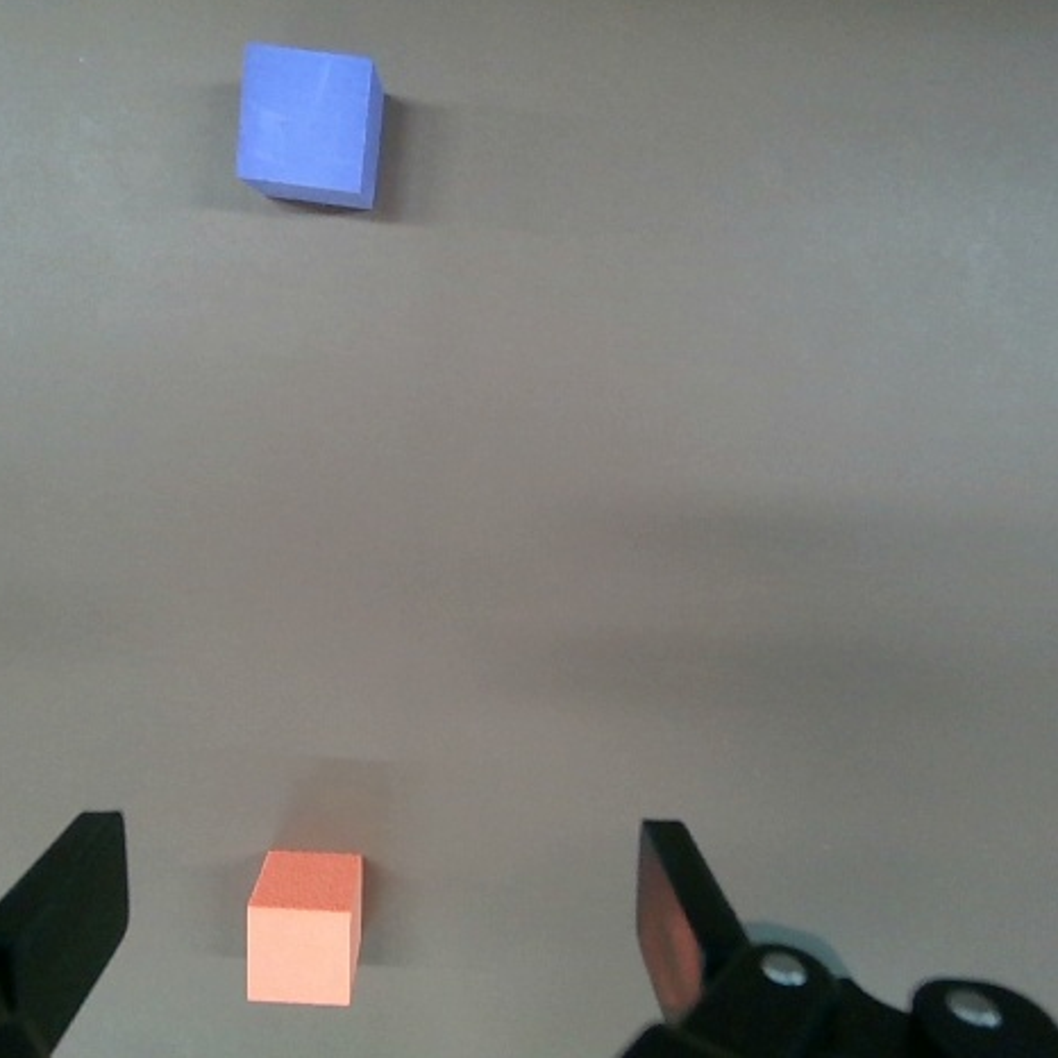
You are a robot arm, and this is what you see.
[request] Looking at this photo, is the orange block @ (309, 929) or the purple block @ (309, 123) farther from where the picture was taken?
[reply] In this photo, of the orange block @ (309, 929) and the purple block @ (309, 123), the more distant one is the orange block.
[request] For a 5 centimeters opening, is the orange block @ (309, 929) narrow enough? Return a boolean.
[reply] False
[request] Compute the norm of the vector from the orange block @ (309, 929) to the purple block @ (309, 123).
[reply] The estimated distance from the purple block @ (309, 123) to the orange block @ (309, 929) is 16.9 inches.
